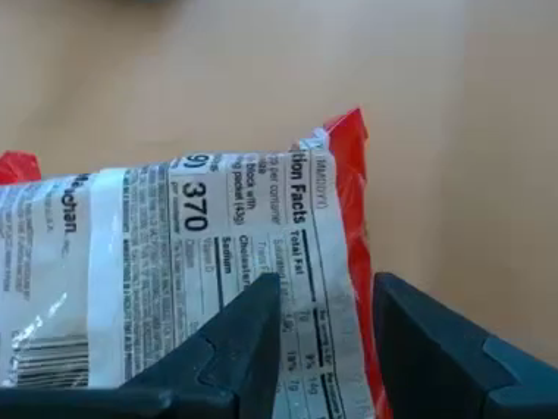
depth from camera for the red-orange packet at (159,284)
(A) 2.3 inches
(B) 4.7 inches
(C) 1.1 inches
B
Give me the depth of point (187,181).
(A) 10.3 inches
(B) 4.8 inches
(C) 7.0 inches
B
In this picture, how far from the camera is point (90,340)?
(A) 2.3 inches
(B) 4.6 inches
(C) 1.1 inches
B
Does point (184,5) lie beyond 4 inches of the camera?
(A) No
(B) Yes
B
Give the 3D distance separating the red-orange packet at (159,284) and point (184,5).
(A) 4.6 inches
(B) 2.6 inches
A
